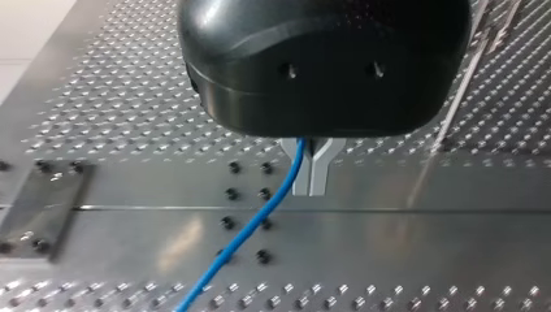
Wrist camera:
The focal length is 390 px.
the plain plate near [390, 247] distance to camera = 0.312 metres.
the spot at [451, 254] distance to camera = 0.309 metres.
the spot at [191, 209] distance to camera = 0.333 metres.
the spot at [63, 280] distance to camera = 0.290 metres.
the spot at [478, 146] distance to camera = 0.389 metres.
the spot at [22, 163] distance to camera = 0.364 metres.
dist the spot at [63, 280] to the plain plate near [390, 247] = 0.247 metres.
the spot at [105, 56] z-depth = 0.479 metres.
